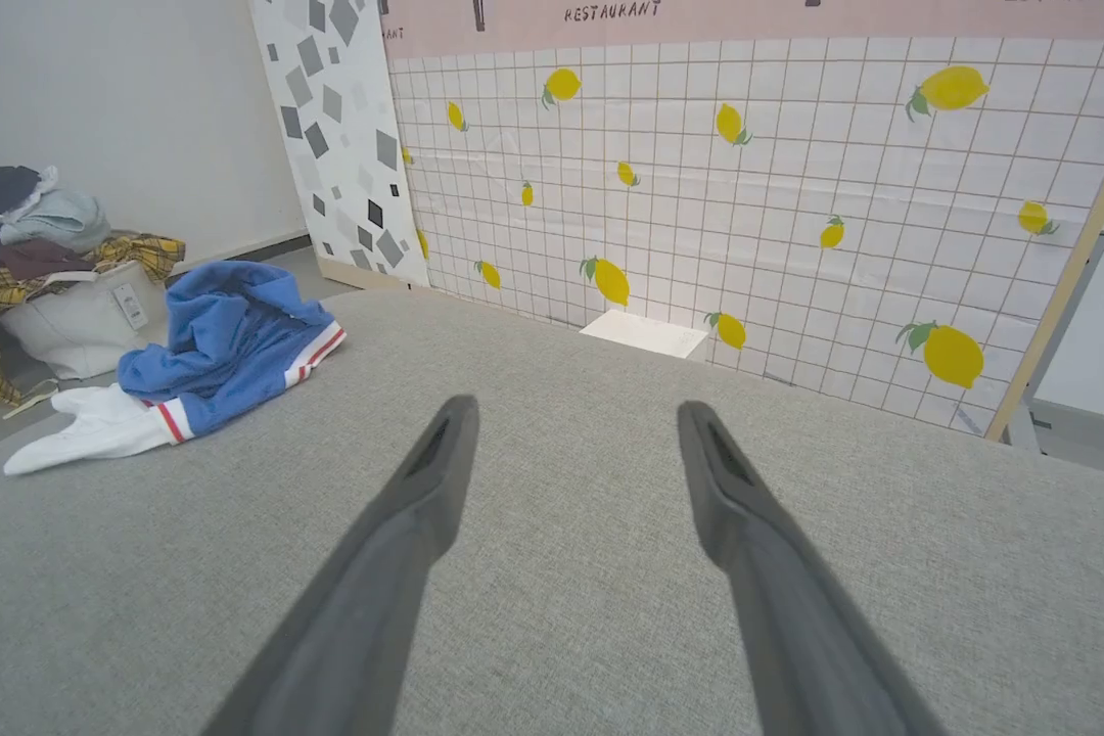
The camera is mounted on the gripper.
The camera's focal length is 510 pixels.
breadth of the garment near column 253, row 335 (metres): 0.145
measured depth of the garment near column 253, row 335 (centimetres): 42.5
